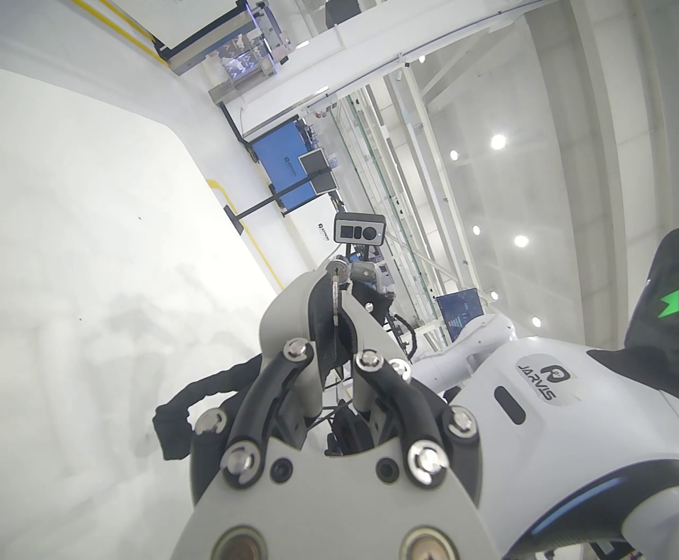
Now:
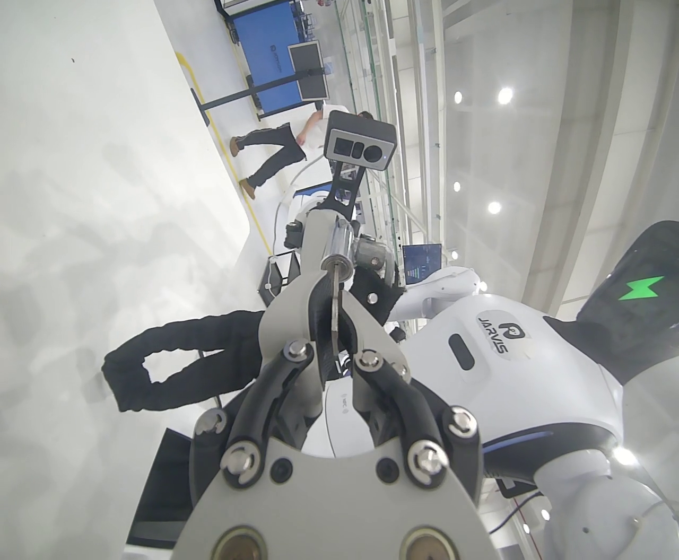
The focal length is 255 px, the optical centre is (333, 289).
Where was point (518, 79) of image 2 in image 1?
[506, 124]
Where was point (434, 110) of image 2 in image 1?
[434, 170]
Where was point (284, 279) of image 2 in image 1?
hidden
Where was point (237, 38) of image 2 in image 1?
[257, 158]
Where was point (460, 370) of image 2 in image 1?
[512, 425]
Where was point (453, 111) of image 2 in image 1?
[453, 167]
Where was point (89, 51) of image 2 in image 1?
[148, 207]
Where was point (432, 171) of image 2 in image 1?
[448, 221]
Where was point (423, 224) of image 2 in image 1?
[452, 272]
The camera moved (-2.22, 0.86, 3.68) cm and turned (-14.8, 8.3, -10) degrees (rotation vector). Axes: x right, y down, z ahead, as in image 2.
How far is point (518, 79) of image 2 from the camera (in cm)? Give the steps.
Same point in image 1: (506, 124)
Lens distortion: too large to triangulate
Estimated depth: about 312.0 cm
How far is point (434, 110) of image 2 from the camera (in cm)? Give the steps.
Same point in image 1: (434, 170)
Lens distortion: too large to triangulate
Estimated depth: about 402.9 cm
